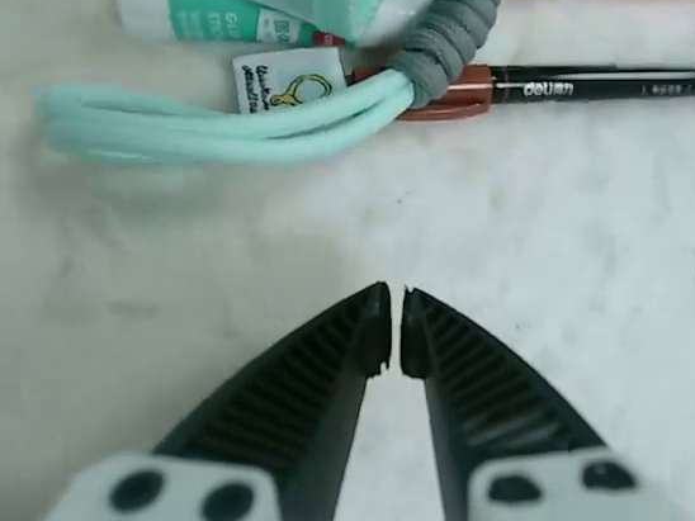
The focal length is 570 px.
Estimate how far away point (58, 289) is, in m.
0.129
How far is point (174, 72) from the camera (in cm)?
14.6
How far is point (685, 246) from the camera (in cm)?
16.0
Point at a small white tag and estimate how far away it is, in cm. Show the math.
Pixel: (274, 80)
Edges: (237, 86), (343, 70)
Size in the image = sqrt((343 - 237)^2 + (86 - 70)^2) = 107 px
Physical size ≈ 2.5 cm
Depth = focal length * physical size / size in the image = 570 * 2.5 / 107 = 13.3 cm
